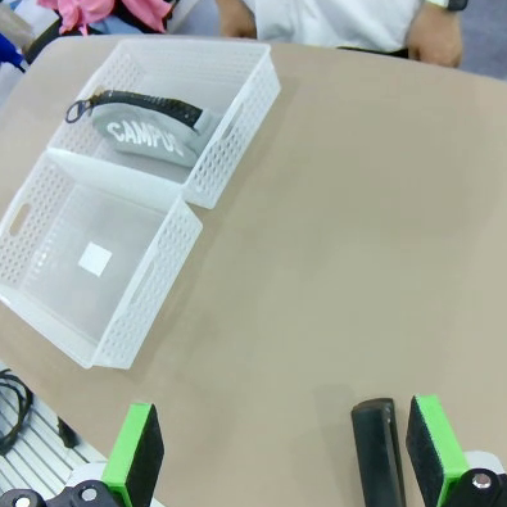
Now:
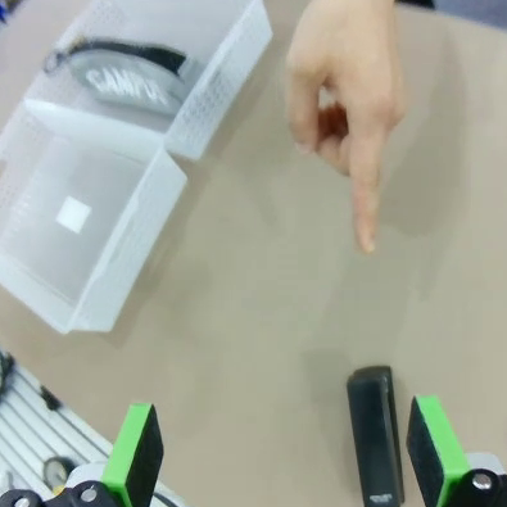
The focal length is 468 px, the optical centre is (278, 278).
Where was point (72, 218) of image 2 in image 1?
[93, 262]
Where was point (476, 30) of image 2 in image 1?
[471, 80]
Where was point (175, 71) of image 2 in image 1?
[191, 124]
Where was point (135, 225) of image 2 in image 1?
[154, 268]
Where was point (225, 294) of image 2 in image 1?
[238, 334]
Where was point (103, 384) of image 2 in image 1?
[121, 418]
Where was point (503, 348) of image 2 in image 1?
[500, 378]
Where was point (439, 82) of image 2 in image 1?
[436, 132]
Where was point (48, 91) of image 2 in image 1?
[70, 141]
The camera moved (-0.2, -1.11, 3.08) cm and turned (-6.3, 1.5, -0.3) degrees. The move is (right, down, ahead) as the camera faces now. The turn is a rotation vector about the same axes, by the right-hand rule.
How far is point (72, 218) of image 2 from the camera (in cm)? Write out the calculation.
Match in image 1: (93, 262)
Lens distortion: too large to triangulate
Estimated depth: about 54.6 cm
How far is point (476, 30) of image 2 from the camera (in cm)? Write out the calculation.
Match in image 1: (471, 80)
Lens distortion: too large to triangulate
Estimated depth: about 43.8 cm
